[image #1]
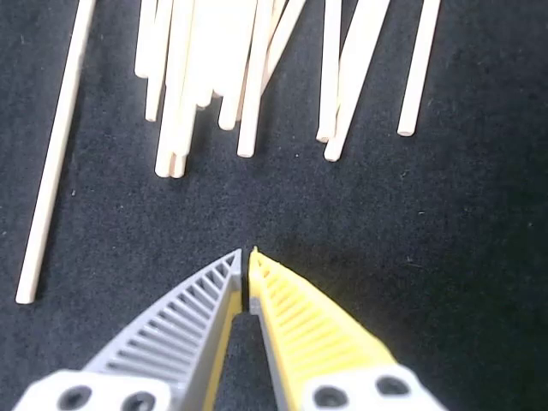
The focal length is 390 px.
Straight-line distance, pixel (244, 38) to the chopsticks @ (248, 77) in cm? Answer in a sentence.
The chopsticks @ (248, 77) lie at a distance from pixel (244, 38) of about 1.5 centimetres.

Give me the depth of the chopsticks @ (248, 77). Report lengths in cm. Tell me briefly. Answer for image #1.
The chopsticks @ (248, 77) lie at roughly 15.1 centimetres from the camera.

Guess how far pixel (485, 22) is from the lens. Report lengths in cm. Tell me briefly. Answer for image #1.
Pixel (485, 22) sits 15.1 centimetres from the camera.

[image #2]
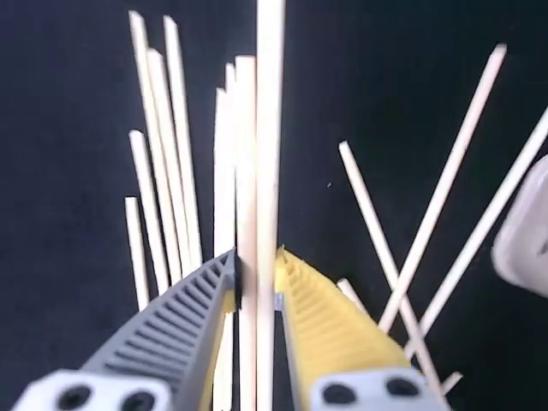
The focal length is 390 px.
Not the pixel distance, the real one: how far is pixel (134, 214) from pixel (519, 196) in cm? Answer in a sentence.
In the real scene, pixel (134, 214) and pixel (519, 196) are separated by 20.3 centimetres, point to point.

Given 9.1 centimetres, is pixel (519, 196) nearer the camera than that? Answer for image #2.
Nope.

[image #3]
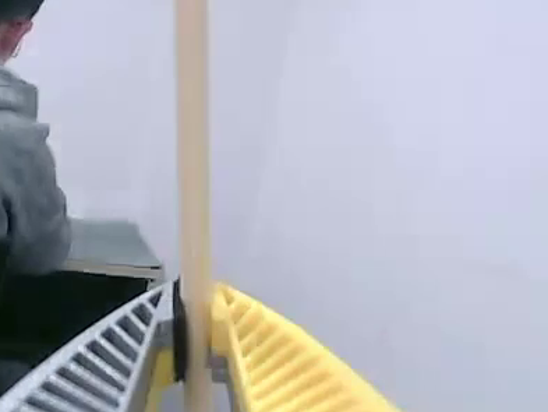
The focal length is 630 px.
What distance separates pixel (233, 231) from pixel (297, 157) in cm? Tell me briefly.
The estimated distance from pixel (297, 157) to pixel (233, 231) is 34.1 centimetres.

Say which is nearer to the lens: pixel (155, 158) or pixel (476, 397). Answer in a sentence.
When pixel (155, 158) and pixel (476, 397) are compared by distance to the camera, the closer is pixel (476, 397).

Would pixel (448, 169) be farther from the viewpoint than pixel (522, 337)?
Yep.

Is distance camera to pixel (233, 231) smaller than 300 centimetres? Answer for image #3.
Yep.

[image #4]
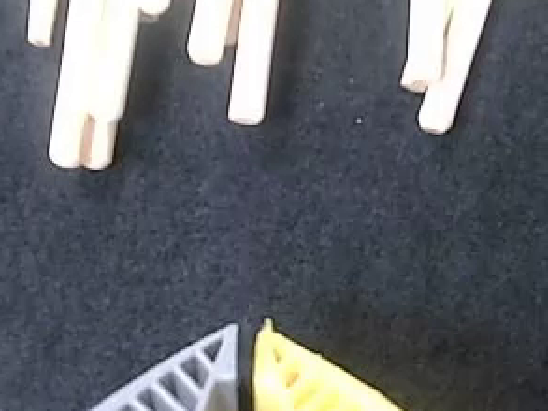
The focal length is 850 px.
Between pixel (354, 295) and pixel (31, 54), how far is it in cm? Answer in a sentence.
The segment joining pixel (31, 54) and pixel (354, 295) has a length of 7.3 centimetres.

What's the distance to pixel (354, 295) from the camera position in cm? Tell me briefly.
Pixel (354, 295) is at a depth of 14.5 centimetres.

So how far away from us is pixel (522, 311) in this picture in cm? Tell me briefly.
From the lens, pixel (522, 311) is about 14.2 centimetres away.

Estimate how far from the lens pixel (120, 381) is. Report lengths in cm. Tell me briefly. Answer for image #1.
The camera sees pixel (120, 381) at a depth of 7.3 centimetres.

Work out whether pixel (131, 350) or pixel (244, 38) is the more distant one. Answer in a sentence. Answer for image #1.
Comparing pixel (131, 350) with pixel (244, 38), the object at greater depth is pixel (244, 38).

